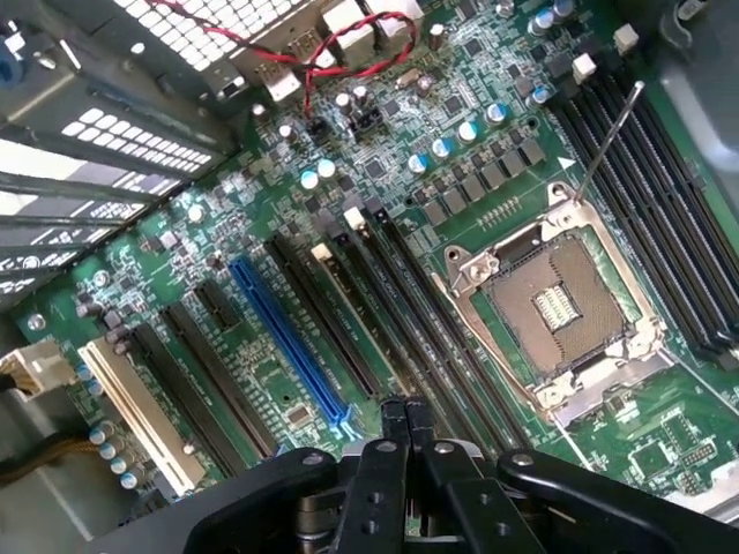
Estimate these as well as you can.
Q: camera to pixel [258, 55] distance pls
In cm, please. Roughly is fine.
A: 18 centimetres
Q: Relative to pixel [66, 221], how far back does pixel [665, 248] sit (cm)? Roughly is fine.
A: 3 centimetres
Q: Check which of pixel [401, 493] and pixel [544, 368] is farther from the camera.
A: pixel [544, 368]
Q: What is the direct line distance between pixel [258, 55] and pixel [401, 493] (cm)? Roughly is fine.
A: 17 centimetres
